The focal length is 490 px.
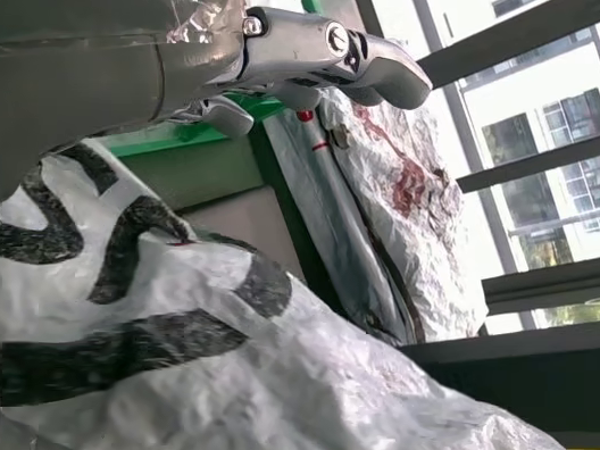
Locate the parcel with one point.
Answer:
(219, 366)

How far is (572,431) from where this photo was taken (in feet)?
0.953

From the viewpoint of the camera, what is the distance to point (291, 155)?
0.475 meters

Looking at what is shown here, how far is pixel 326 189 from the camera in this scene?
0.477 meters

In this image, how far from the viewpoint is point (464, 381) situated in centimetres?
32.1

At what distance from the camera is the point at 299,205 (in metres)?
0.493

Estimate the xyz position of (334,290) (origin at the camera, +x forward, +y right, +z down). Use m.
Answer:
(0.516, 0.036, 0.068)

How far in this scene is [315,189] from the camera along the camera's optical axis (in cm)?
48.1

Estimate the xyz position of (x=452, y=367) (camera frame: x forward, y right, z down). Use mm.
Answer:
(323, 101, 94)

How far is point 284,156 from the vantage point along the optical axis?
0.476 meters

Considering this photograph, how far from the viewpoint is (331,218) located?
0.488 metres
